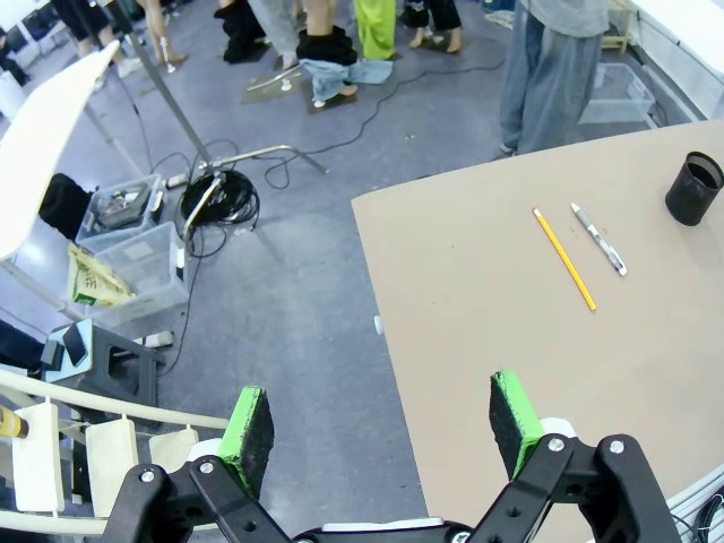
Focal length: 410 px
[request] In the actual world, point x=630, y=97 is how far from point x=471, y=376? I need it in m. Leave out the unit.
[reply] 2.27
[request] Straight-line distance, point x=371, y=100 to point x=459, y=333? I need it in m. Leave out the unit.
[reply] 1.94
[request] For the log: distance between point x=598, y=170 and point x=61, y=109? I need it in m. Leave out the unit.
[reply] 1.80
[request] Find the distance between point x=459, y=333 and the camera. I need it in m. Leave out the unit.
[reply] 0.53
